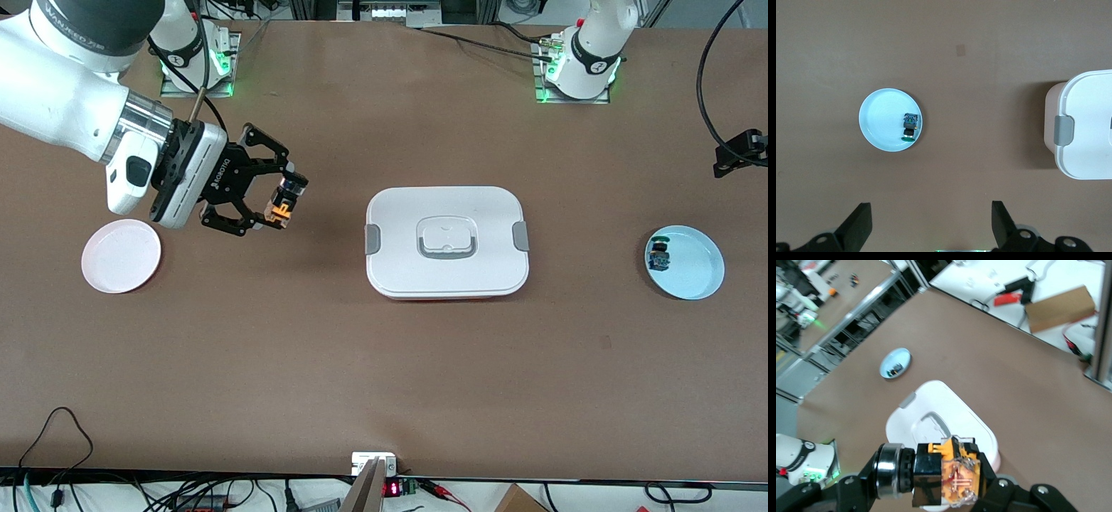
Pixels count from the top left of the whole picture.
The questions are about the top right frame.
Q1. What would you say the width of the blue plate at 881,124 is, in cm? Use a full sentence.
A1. The blue plate at 881,124 is roughly 18.3cm across.

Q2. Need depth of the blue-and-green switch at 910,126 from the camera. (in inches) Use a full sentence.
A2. Along the camera's viewing axis, the blue-and-green switch at 910,126 is 22.5in out.

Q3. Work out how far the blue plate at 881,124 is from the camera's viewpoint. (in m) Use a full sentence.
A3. The z-distance from the camera to the blue plate at 881,124 is 0.604m.

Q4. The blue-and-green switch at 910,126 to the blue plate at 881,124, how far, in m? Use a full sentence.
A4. Going straight from the blue-and-green switch at 910,126 to the blue plate at 881,124 covers 0.099m.

